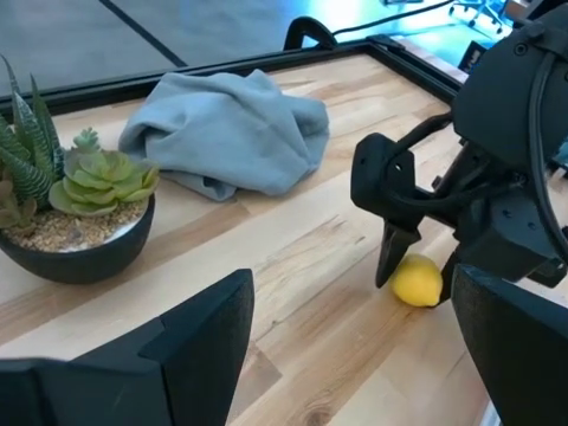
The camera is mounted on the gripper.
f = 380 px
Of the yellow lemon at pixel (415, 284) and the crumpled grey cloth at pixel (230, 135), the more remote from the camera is the crumpled grey cloth.
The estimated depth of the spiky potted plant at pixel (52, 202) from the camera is 0.256 m.
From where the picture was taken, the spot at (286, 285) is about 0.333 m away.
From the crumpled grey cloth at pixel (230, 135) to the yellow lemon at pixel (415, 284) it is 0.223 m.
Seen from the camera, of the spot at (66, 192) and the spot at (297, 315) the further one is the spot at (297, 315).
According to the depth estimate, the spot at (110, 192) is 0.265 m from the camera.
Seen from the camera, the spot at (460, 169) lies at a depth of 0.249 m.
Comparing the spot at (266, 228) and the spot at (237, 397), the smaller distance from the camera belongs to the spot at (237, 397).
